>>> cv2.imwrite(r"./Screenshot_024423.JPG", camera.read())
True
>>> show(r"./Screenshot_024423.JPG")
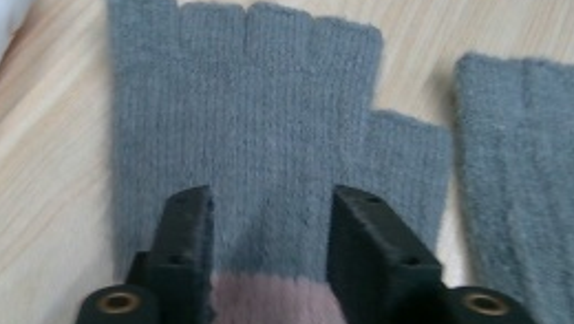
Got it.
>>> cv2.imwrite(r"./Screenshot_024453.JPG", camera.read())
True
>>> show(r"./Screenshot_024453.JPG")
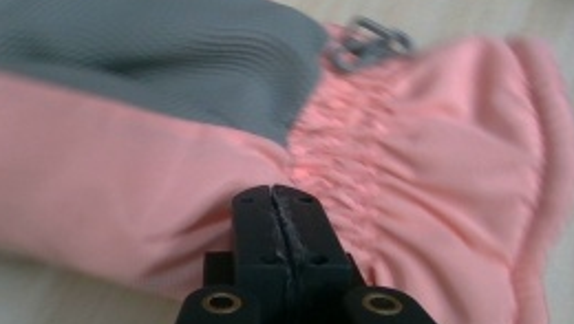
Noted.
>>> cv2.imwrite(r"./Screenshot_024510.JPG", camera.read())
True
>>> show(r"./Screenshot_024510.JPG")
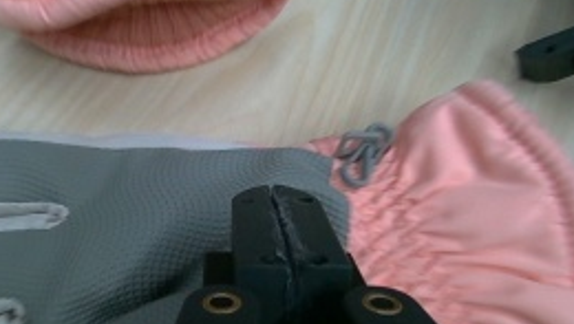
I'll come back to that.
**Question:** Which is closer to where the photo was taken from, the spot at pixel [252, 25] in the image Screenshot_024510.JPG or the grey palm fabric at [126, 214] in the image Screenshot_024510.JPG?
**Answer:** The grey palm fabric at [126, 214] in the image Screenshot_024510.JPG

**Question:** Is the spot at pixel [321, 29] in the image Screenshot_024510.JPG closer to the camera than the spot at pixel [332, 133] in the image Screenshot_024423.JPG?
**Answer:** No

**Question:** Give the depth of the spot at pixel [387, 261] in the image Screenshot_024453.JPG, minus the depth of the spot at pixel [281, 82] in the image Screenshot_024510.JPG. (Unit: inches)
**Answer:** -2.0 inches

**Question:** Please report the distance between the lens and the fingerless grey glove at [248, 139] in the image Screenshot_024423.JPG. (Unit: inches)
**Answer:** 6.2 inches

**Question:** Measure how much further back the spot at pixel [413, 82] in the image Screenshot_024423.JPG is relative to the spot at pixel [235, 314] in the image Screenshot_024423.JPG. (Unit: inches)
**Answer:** 1.8 inches

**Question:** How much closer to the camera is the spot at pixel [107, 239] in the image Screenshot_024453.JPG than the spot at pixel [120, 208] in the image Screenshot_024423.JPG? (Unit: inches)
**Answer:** 1.2 inches

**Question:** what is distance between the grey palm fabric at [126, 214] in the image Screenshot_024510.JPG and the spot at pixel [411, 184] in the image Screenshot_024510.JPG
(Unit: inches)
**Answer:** 3.7 inches

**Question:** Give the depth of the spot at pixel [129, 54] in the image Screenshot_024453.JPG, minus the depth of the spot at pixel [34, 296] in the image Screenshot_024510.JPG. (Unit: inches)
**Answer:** 1.1 inches

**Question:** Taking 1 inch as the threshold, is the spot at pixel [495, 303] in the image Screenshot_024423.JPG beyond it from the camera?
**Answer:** Yes

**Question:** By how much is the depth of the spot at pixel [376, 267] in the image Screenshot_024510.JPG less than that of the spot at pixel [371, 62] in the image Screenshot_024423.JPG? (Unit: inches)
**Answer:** 1.1 inches

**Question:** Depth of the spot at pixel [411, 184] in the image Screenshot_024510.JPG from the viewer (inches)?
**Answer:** 6.5 inches

